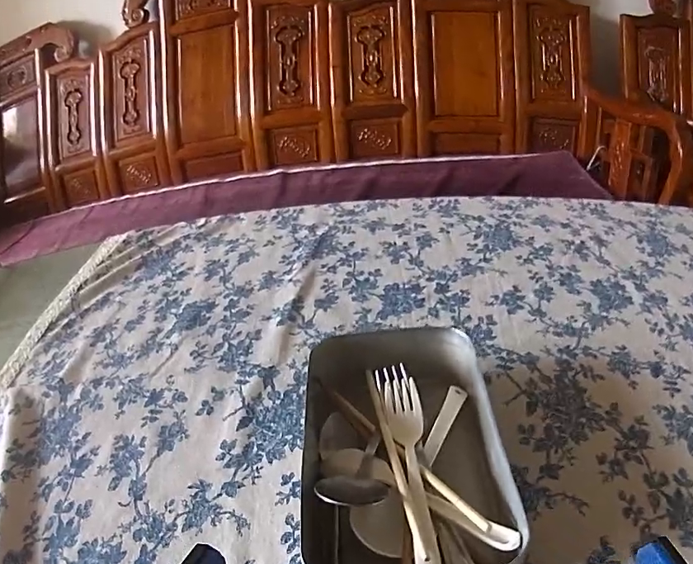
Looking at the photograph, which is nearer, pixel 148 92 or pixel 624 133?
pixel 624 133

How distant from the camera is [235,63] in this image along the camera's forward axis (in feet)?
4.421

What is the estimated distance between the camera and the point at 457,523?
26.3cm

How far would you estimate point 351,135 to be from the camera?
54.29 inches

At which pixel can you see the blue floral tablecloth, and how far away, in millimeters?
(640, 338), 440 millimeters

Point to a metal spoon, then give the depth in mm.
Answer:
[351,490], 265 mm

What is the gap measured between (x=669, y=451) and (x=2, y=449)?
60.0 centimetres

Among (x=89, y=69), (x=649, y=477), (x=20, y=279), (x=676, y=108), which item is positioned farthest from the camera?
(x=89, y=69)

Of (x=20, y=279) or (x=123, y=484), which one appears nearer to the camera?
(x=123, y=484)

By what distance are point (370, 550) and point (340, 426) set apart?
12.3 cm

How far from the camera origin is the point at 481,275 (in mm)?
562

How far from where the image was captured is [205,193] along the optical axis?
1292mm

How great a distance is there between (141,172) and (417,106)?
32.51 inches

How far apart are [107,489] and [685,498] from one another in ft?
1.474

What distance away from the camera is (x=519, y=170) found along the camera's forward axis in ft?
3.942

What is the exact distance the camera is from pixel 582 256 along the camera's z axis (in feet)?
1.934

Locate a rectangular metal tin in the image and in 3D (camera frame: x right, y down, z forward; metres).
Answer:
(472, 433), at (0.094, 0.113, 0.359)

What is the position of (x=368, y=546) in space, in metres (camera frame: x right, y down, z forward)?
(0.009, 0.147, 0.257)

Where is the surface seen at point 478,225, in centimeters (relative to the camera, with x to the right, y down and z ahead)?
(17.6, -8.0, 67.7)

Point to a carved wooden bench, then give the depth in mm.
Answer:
(434, 65), 1300 mm

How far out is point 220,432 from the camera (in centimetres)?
39.5
